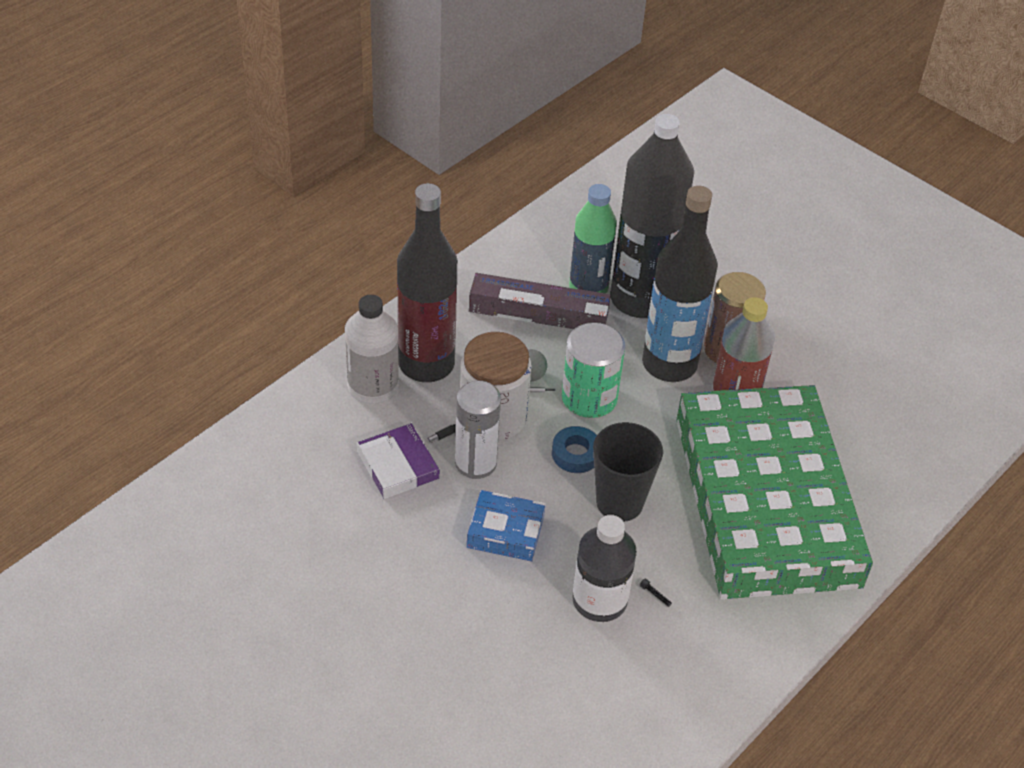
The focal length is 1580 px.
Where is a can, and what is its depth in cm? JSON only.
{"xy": [593, 370], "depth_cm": 199.1}
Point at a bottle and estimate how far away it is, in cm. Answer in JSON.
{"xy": [604, 571], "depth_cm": 178.3}
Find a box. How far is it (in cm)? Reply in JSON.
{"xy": [506, 525], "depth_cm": 191.0}
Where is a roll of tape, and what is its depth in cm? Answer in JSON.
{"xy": [569, 458], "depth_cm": 199.5}
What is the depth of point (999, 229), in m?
2.345
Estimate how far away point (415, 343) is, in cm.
204.0
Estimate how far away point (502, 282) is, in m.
2.171
